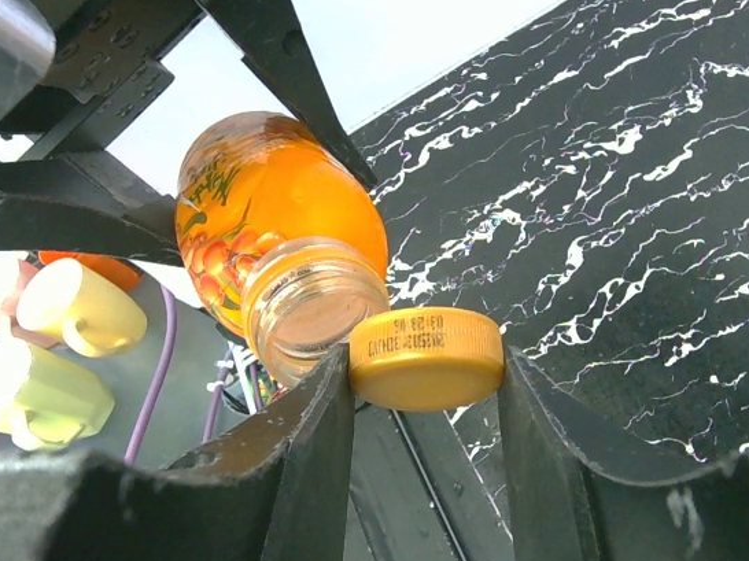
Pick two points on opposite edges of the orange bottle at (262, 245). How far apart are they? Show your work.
Real size ≈ 5.9 cm
Edge pixels: (200, 295), (351, 176)
Size in the image = sqrt((351 - 200)^2 + (295 - 176)^2) = 192 px
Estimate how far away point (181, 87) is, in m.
0.617
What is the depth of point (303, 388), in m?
0.108
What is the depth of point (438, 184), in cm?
59.2
